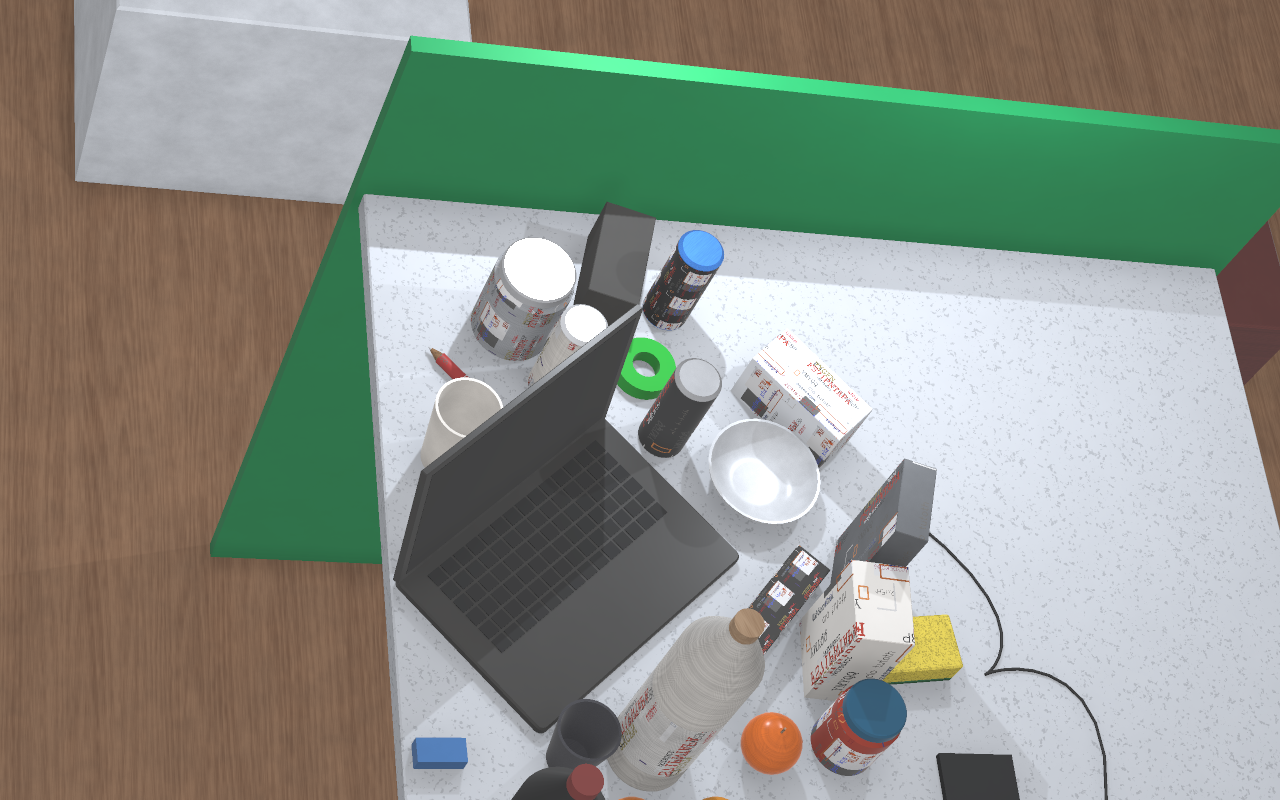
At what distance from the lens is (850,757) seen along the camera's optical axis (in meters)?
2.729

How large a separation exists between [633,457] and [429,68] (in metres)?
0.473

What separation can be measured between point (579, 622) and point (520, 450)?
19.0 cm

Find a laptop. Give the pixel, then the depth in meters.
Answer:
(554, 539), 2.792 meters

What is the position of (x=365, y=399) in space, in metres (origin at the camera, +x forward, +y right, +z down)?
(3.354, -0.347, -0.001)

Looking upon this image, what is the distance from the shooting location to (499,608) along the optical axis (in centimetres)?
273.1

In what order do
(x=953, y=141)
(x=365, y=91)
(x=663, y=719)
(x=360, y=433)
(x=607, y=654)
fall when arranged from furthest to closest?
(x=365, y=91), (x=360, y=433), (x=953, y=141), (x=607, y=654), (x=663, y=719)

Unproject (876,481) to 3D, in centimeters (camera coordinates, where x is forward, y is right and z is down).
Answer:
(297.4, 26.5, 9.1)

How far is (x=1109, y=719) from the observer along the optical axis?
9.557ft

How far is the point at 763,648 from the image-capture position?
9.106ft

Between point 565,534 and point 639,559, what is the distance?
0.084 meters

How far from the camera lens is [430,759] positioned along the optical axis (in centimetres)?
261.5

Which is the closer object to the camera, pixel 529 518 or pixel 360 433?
pixel 529 518

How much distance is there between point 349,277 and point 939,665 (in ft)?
2.717

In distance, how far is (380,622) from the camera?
3723 millimetres

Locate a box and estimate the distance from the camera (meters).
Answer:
[856, 629], 2.688 meters

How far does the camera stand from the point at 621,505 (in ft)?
9.314

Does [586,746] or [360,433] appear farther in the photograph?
[360,433]

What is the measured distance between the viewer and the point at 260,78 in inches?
147.77
